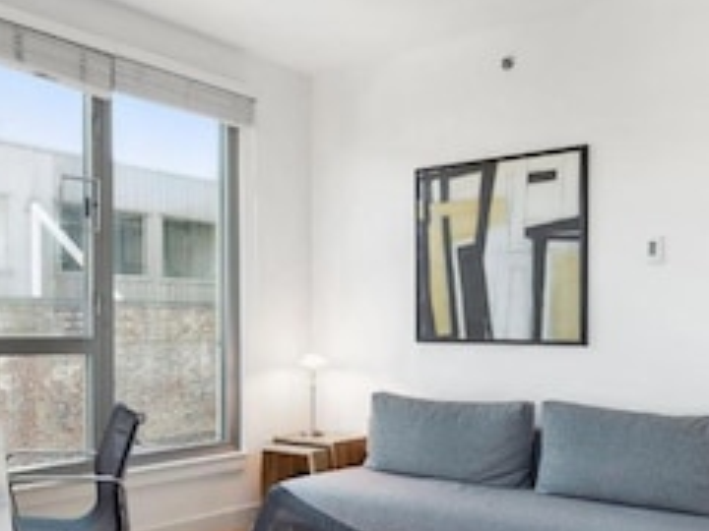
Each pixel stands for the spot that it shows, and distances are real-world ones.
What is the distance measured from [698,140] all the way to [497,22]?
1218 millimetres

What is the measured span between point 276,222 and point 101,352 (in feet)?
4.45

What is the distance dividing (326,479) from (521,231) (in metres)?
1.58

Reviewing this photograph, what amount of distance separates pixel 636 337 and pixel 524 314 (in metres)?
0.57

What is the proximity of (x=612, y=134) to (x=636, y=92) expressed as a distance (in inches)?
8.2

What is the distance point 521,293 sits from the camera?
414cm

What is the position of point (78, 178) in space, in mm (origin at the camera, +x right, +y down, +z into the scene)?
(-1312, -400, 3896)

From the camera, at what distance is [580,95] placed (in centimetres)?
407

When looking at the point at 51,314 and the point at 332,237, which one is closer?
the point at 51,314

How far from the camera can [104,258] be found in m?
3.97

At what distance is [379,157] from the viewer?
15.7 feet

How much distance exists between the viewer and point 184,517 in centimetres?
422

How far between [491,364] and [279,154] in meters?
1.76

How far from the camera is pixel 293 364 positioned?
16.1 feet

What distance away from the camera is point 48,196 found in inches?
148

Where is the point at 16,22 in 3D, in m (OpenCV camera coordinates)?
(-1.46, -1.04, 3.58)

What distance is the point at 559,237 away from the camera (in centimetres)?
404

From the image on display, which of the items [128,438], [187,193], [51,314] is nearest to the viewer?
[128,438]

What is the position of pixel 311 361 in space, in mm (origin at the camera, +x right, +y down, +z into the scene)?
(-257, 585, 4830)

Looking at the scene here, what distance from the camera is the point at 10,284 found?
3609mm

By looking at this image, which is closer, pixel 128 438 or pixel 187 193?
pixel 128 438

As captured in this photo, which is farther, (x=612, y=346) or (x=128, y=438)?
(x=612, y=346)

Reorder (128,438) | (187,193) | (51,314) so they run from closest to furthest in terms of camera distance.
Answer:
(128,438) < (51,314) < (187,193)
